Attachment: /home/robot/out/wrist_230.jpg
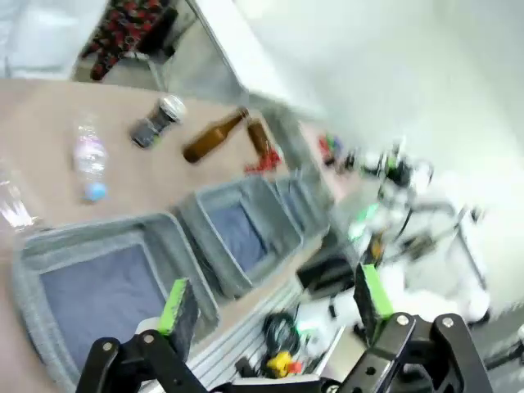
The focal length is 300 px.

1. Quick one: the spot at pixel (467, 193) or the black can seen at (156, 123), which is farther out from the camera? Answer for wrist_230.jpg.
The spot at pixel (467, 193), by depth.
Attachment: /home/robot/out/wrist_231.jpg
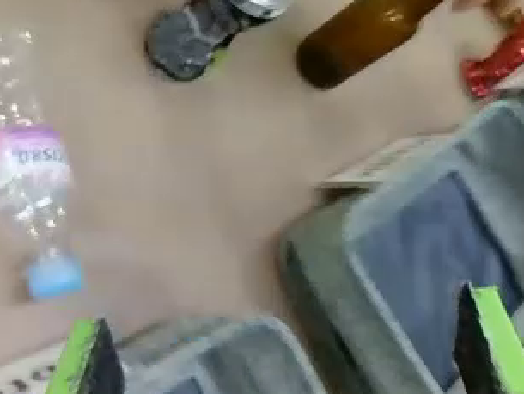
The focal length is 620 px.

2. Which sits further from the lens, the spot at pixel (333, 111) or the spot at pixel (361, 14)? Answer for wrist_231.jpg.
The spot at pixel (333, 111).
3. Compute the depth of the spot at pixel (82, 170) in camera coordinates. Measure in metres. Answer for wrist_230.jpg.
Looks like 0.45 m.
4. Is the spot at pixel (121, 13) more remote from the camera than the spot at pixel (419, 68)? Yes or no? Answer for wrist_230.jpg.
no
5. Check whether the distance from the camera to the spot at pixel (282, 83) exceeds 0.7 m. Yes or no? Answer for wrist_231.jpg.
no
